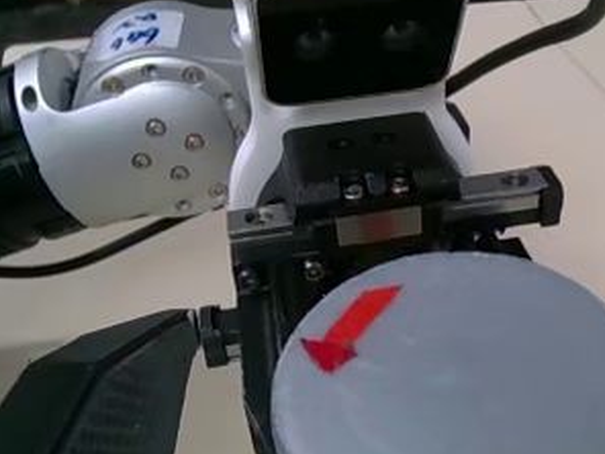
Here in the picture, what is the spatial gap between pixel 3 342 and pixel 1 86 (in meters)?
0.18

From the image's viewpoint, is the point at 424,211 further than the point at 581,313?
Yes

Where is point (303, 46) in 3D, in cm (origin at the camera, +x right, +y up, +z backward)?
(0.0, 3.7, -16.8)

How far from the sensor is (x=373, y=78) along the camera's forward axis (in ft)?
0.60

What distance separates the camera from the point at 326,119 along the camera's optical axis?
7.61 inches

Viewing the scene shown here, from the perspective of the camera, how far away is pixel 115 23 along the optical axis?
0.855ft

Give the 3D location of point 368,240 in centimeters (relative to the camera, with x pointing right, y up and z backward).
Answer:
(1.4, -0.3, -17.5)

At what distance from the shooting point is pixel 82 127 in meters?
0.25

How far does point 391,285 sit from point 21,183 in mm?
179

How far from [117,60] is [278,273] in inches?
4.09

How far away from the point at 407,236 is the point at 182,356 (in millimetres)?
90

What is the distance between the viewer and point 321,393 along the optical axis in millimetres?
96

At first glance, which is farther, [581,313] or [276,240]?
[276,240]

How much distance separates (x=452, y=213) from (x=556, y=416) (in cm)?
9.0

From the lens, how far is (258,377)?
0.16m

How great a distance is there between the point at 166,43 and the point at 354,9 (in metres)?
0.10

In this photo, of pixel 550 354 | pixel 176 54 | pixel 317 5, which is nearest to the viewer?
pixel 550 354

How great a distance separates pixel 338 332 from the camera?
103mm

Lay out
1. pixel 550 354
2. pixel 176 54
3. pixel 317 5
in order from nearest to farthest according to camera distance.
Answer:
pixel 550 354
pixel 317 5
pixel 176 54

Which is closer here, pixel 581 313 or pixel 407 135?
pixel 581 313

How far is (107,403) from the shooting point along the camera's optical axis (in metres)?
0.08

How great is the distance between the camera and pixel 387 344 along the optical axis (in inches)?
3.93

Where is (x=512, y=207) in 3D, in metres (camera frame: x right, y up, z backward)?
(0.047, 0.005, -0.181)
